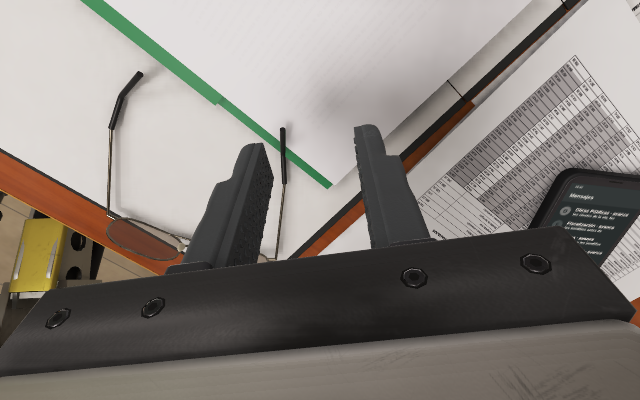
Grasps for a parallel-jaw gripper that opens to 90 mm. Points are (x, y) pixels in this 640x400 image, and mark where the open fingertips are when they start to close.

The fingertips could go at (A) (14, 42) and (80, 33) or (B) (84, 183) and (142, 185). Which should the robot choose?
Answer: B

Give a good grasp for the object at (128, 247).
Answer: [[94, 162], [134, 163]]

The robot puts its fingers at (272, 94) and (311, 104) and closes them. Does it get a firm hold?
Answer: No

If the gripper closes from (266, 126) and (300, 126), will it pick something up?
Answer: Yes

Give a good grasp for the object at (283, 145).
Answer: [[265, 134], [301, 139]]

